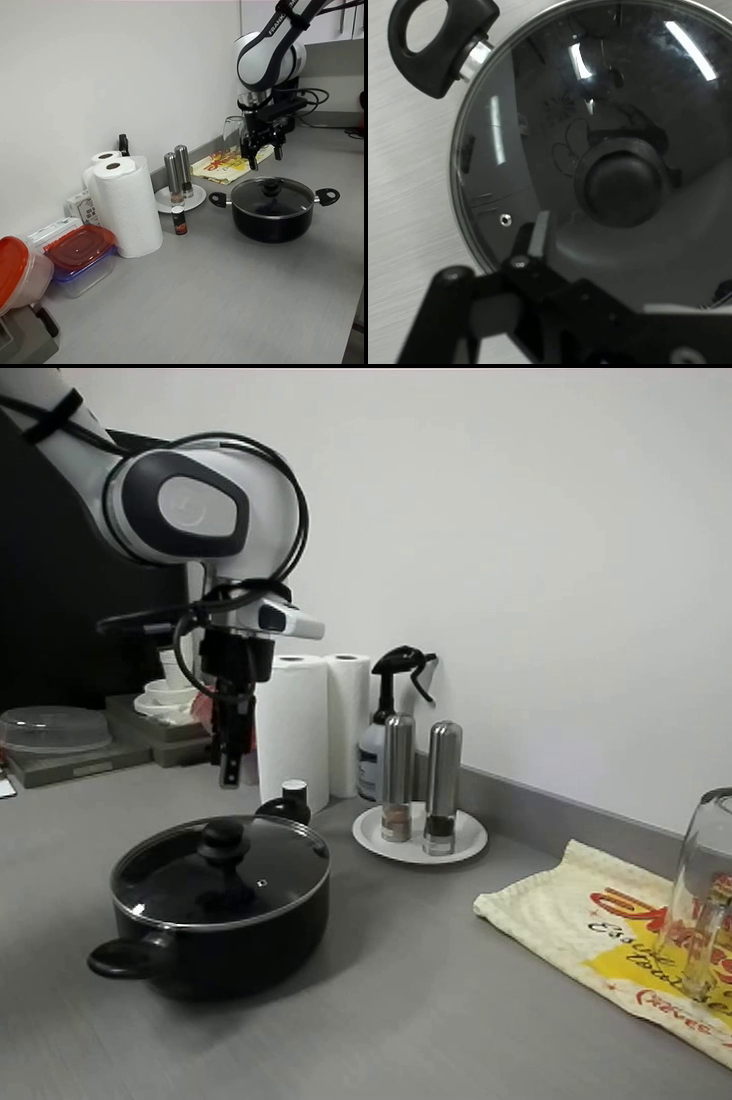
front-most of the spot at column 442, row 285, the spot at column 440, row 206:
spot at column 442, row 285
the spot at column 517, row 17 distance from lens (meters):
0.368
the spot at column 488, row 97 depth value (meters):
0.281
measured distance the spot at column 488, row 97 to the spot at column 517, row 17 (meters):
0.131
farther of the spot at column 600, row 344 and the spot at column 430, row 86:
spot at column 430, row 86
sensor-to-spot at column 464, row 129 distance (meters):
0.284
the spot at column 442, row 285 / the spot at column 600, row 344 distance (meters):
0.048
